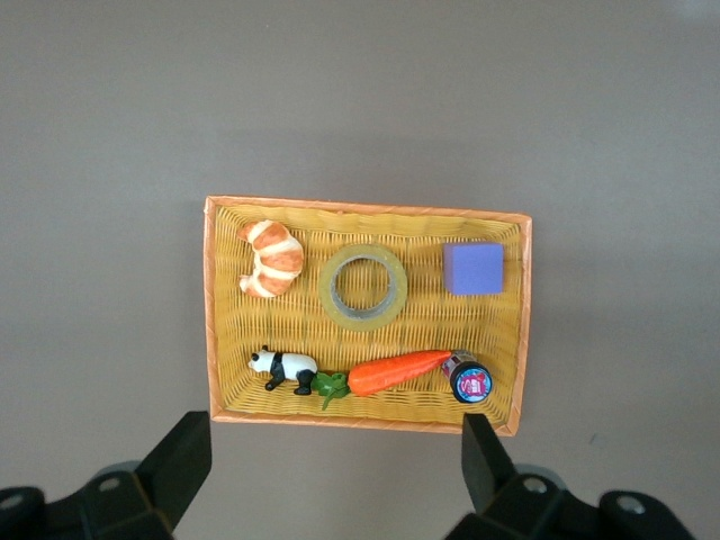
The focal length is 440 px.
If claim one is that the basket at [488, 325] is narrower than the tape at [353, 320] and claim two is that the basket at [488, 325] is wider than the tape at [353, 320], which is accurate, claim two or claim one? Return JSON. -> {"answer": "claim two"}
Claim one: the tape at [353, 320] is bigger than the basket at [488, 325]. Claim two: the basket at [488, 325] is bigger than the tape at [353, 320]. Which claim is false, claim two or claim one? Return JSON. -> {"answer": "claim one"}
